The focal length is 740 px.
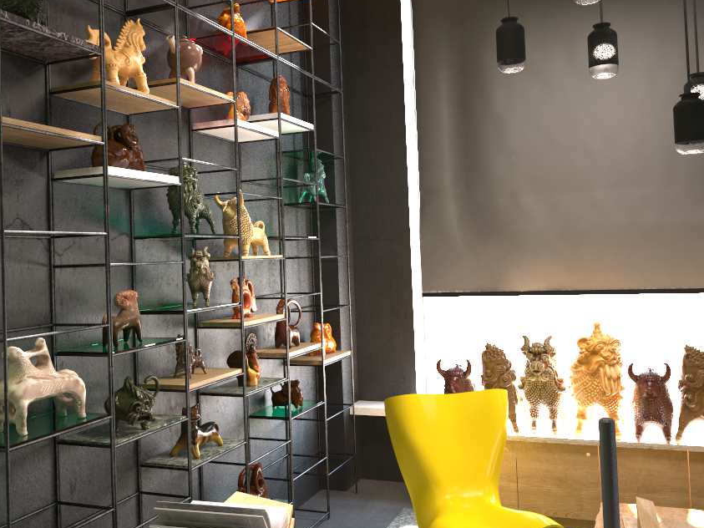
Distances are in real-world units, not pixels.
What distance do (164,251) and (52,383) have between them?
1.09 meters

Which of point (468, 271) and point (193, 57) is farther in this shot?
point (468, 271)

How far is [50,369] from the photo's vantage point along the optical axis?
255 centimetres

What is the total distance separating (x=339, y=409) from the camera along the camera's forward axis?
16.8ft

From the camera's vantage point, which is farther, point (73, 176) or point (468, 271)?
point (468, 271)

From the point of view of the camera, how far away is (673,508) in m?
3.74

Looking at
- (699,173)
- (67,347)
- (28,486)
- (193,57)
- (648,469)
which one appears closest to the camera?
(28,486)

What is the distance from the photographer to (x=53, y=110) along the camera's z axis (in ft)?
9.29

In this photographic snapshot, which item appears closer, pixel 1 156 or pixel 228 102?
pixel 1 156

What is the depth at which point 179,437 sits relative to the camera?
11.8 feet

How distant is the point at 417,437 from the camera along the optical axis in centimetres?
374

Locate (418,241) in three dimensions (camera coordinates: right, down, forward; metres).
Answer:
(0.49, -0.16, 5.43)

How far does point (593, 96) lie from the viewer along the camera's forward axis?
15.7 feet

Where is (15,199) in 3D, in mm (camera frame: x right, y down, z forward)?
(-1227, -236, 2650)

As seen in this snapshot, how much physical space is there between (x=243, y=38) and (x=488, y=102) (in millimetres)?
1937

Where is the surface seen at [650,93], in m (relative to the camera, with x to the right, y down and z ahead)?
(1.88, -1.07, 4.66)

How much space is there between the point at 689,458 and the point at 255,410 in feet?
7.85

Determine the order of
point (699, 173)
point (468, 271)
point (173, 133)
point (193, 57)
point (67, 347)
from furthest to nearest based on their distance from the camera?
point (468, 271) > point (699, 173) > point (173, 133) > point (193, 57) > point (67, 347)

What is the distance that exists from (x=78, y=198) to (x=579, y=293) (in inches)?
127

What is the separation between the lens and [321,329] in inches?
180

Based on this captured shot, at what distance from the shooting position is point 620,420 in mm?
4220

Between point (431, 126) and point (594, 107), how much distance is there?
1.08 m

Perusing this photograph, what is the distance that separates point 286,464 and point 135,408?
6.64 feet
